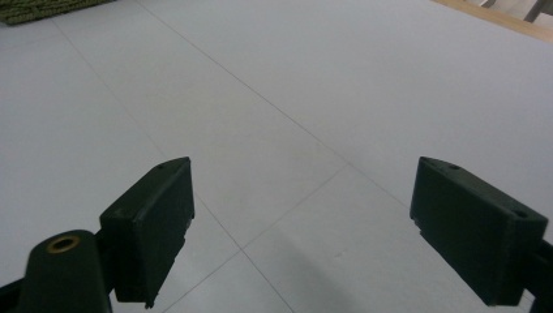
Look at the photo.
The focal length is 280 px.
In three-dimensional space, how far apart are pixel <270, 67> and pixel <496, 243>? about 235 mm
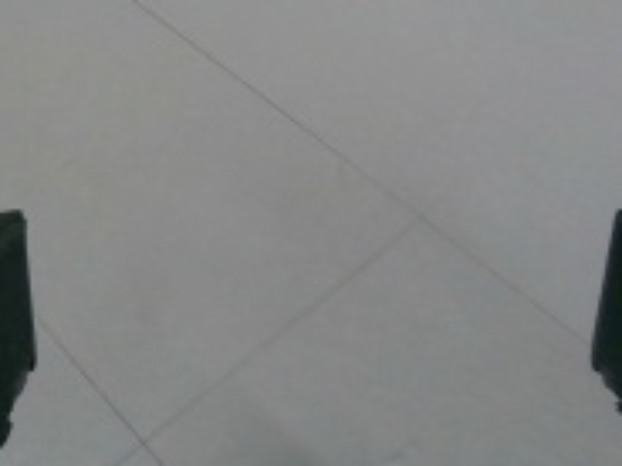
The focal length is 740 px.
In three-dimensional space, how far apart are pixel <586, 383> and pixel <143, 79>? about 149 mm
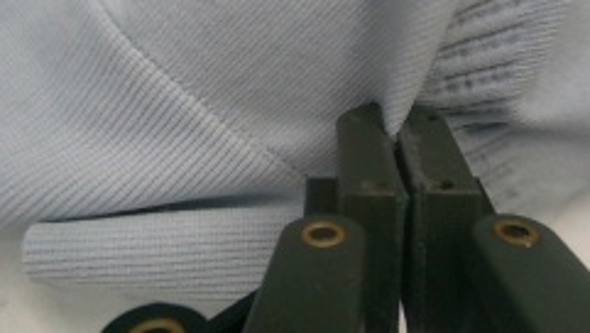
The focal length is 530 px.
In three-dimensional space, how far apart are pixel <157, 233> and pixel <165, 290>? about 10 mm
